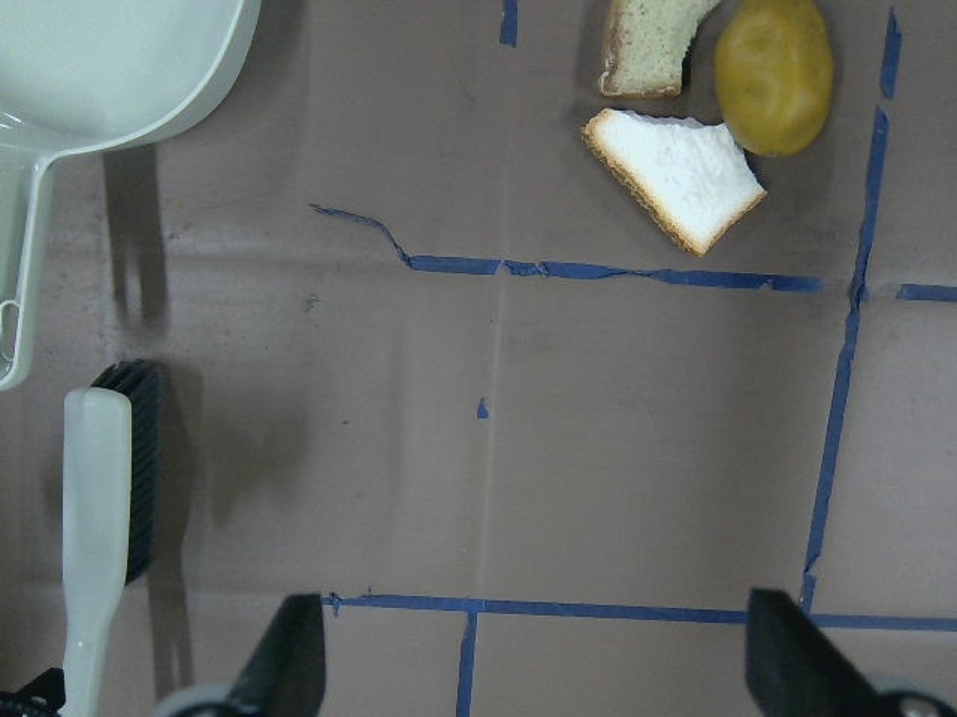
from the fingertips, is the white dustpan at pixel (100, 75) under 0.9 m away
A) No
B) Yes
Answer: B)
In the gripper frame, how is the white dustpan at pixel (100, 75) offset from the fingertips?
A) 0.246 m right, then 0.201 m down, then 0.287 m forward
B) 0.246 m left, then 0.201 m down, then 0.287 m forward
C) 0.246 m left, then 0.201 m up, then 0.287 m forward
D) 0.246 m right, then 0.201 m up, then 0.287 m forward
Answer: C)
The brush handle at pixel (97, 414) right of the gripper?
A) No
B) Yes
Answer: A)
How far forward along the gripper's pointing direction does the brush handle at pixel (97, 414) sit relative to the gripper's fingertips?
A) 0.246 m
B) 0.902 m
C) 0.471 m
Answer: A)
